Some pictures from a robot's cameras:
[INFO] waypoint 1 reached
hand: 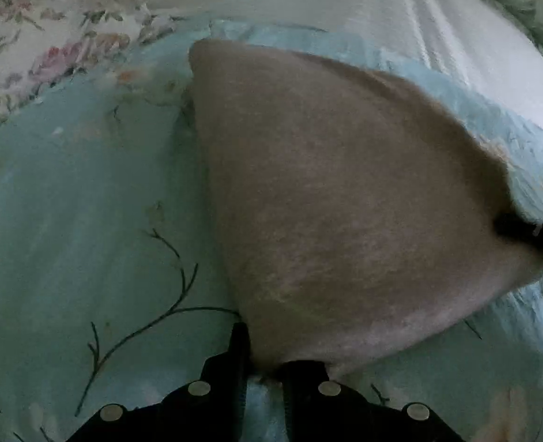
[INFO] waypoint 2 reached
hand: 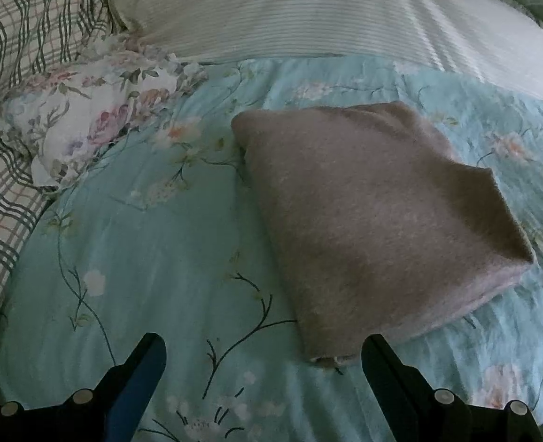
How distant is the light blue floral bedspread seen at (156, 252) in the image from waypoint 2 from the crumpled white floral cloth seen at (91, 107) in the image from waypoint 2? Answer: approx. 0.332 m
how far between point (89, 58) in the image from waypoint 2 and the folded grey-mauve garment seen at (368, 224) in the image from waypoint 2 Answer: approx. 0.648 m
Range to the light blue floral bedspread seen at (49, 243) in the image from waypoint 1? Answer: approx. 0.134 m
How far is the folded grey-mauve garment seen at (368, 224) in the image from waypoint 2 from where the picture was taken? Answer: approx. 0.212 m
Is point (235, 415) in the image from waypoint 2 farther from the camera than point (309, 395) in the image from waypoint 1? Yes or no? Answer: yes
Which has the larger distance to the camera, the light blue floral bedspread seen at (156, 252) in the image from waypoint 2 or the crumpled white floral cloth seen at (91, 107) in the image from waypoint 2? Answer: the crumpled white floral cloth
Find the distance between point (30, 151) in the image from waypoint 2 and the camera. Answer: approx. 0.342 m
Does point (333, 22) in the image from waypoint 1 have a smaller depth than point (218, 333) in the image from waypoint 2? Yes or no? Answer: no
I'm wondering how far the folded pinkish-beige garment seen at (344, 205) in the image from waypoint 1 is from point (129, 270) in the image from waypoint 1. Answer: approx. 0.109 m
